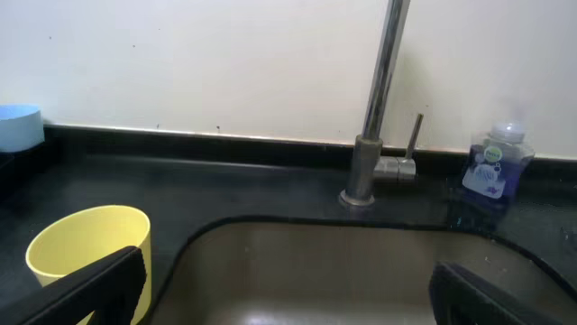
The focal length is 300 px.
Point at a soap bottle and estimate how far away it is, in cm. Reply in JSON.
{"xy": [501, 156], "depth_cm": 42.2}
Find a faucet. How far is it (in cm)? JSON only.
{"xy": [371, 166], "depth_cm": 39.8}
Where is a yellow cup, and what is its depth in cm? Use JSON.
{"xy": [105, 228], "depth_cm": 24.6}
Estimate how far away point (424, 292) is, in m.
0.43
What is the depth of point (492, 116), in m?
0.49
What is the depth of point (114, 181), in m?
0.43
